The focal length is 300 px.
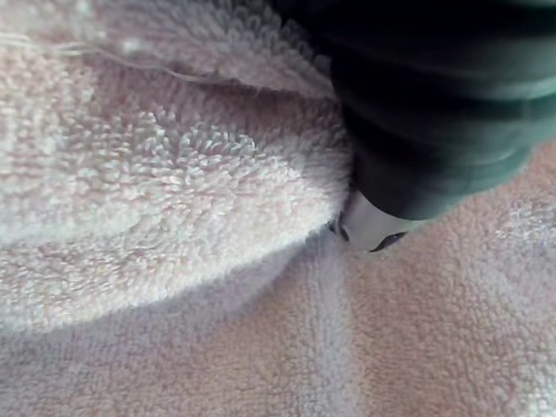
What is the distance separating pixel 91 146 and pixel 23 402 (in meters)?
0.075

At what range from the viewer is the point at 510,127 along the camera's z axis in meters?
0.055

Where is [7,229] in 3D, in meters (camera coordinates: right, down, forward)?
(-0.068, 0.005, 0.075)

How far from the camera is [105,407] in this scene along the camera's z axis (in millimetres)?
82

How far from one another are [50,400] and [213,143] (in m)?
0.084

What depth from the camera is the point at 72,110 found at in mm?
68

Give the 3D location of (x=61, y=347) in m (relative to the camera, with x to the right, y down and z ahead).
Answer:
(-0.061, 0.039, 0.085)

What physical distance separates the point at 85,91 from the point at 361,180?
0.066 m

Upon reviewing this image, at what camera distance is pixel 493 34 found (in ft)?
0.149

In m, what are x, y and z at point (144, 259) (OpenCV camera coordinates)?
(-0.033, 0.012, 0.073)

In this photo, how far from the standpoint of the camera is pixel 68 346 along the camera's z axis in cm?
8.5

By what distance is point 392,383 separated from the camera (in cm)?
8.7

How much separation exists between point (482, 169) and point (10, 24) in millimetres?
103

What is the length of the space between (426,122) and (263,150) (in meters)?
0.035

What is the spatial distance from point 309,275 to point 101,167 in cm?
6.7

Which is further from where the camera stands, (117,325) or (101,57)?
(117,325)

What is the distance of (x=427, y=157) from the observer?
0.066 metres

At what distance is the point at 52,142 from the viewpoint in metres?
0.068

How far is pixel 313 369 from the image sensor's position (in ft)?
0.293
